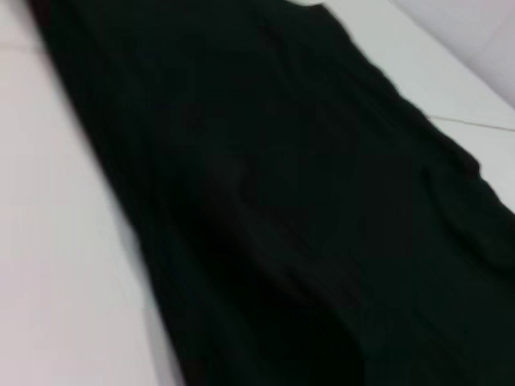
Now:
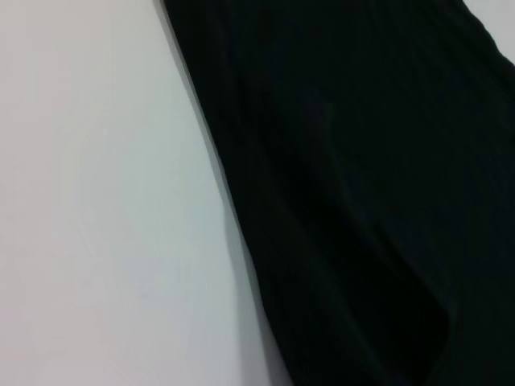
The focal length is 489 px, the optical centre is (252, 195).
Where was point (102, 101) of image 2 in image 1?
out of view
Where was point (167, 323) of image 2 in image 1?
out of view
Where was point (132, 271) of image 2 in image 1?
[21, 364]
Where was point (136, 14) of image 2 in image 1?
[29, 93]
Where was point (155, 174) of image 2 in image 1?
[49, 255]
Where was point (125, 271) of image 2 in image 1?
[13, 366]
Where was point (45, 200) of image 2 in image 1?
out of view
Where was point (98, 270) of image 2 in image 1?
out of view
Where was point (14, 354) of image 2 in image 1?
out of view
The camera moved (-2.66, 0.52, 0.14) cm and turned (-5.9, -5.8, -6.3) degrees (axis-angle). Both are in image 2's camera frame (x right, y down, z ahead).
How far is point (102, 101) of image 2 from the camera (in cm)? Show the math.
Match in image 1: out of view, so can't triangulate
Depth by eye ~ 26.8 cm
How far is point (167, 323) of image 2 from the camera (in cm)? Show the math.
Match in image 1: out of view, so can't triangulate
Depth by eye ~ 21.0 cm
